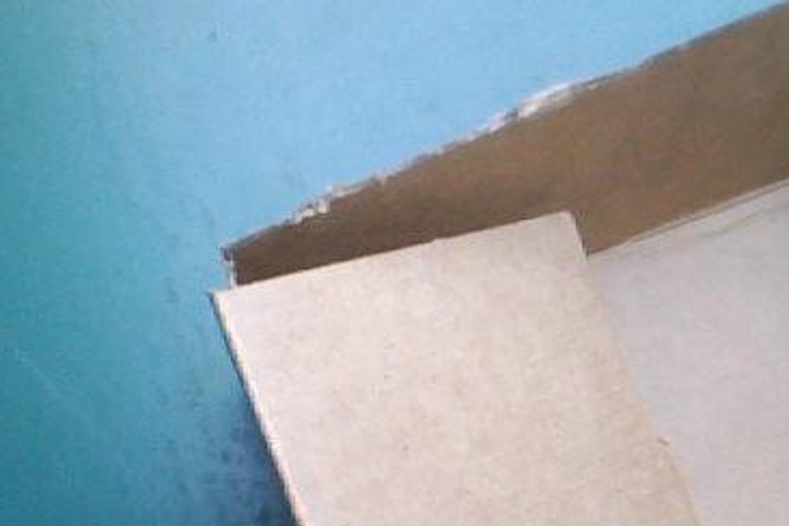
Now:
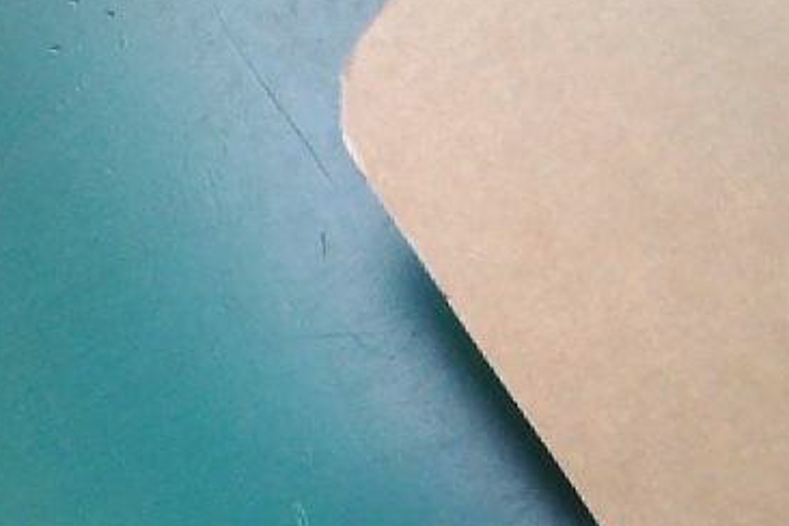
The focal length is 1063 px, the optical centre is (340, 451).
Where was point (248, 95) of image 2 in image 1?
out of view
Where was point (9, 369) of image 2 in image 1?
out of view
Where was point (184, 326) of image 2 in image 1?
out of view
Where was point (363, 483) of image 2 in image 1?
out of view
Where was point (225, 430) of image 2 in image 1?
out of view
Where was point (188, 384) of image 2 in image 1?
out of view
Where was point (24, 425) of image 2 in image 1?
out of view
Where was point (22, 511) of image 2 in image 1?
out of view
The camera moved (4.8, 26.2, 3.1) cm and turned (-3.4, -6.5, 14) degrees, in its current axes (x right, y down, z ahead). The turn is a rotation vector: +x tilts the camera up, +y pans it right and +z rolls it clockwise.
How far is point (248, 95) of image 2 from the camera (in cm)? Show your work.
In image 1: out of view, so can't triangulate
Estimated depth: about 27.7 cm
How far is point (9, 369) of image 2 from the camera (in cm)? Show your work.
In image 1: out of view, so can't triangulate
Estimated depth: about 27.9 cm
